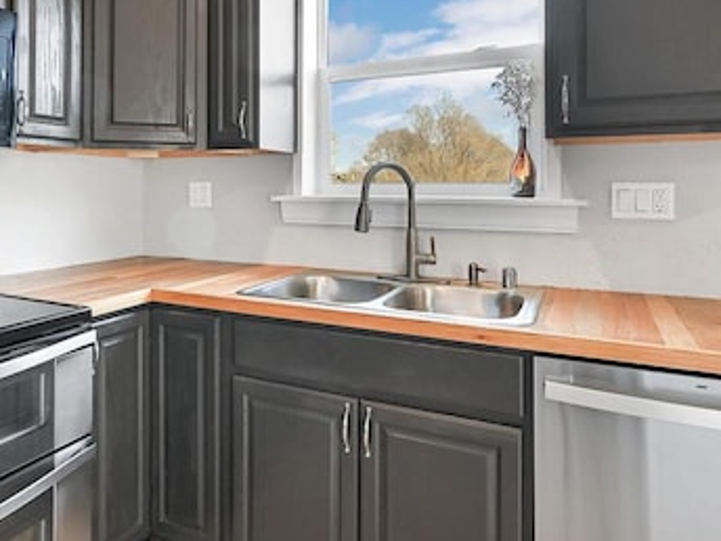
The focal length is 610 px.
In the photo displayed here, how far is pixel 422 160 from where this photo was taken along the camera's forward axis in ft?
7.42

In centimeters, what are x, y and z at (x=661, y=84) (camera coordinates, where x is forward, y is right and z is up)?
(157, 74, 47)

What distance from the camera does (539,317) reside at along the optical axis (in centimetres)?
161

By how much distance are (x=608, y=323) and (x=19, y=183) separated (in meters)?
1.94

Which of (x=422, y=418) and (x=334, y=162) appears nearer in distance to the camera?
(x=422, y=418)

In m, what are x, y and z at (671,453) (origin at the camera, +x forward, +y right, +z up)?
(1.38, 0.62, -0.36)

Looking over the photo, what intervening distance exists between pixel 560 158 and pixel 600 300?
47 centimetres

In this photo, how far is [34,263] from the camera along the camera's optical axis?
2.16 meters

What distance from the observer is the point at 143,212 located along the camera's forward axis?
2.69 meters

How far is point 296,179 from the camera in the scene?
7.75 feet

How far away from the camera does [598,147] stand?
1963 mm

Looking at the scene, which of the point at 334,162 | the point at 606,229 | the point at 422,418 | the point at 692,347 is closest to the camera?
the point at 692,347

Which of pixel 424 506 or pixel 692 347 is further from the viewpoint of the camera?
pixel 424 506

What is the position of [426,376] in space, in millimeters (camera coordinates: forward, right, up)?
(1574, 153, -253)

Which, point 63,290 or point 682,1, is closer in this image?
point 682,1

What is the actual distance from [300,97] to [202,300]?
96 cm

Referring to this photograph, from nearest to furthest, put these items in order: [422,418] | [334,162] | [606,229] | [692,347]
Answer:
[692,347], [422,418], [606,229], [334,162]

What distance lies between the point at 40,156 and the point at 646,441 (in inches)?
82.3

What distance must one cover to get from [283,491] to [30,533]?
26.2 inches

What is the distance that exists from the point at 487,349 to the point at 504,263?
667 millimetres

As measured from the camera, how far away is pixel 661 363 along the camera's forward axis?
135cm

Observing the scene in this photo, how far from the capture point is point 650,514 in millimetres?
1415

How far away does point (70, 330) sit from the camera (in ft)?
4.88
